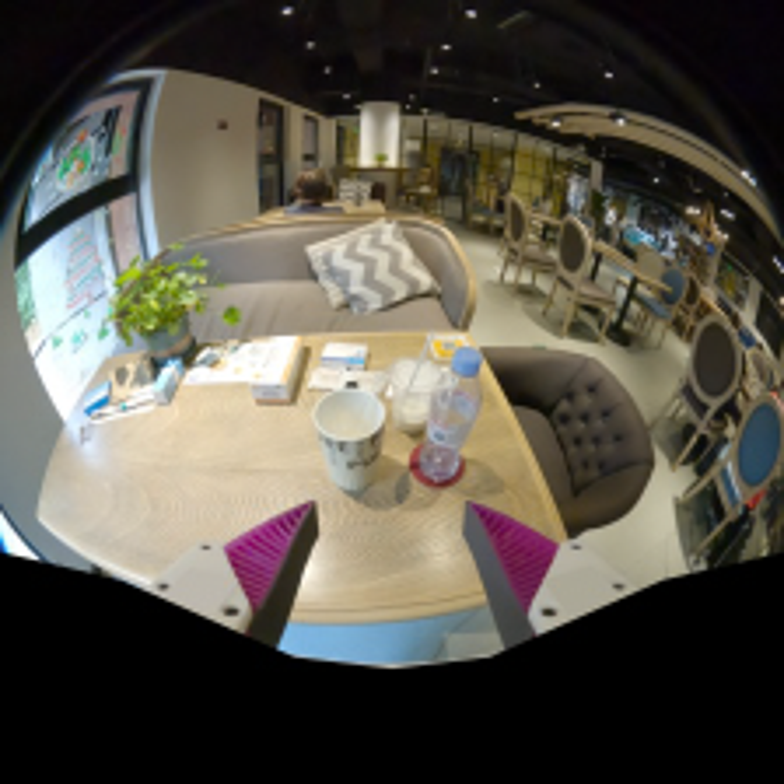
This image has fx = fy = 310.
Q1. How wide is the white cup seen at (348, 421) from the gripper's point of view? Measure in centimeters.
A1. approximately 7.1 centimeters

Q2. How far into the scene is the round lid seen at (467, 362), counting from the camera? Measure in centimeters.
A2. approximately 30.3 centimeters

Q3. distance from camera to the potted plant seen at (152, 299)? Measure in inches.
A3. approximately 19.1 inches

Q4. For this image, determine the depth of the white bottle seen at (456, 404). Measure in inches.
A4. approximately 13.0 inches

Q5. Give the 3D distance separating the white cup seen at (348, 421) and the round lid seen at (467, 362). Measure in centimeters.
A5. approximately 19.4 centimeters

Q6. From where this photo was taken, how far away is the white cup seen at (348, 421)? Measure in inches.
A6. approximately 16.5 inches

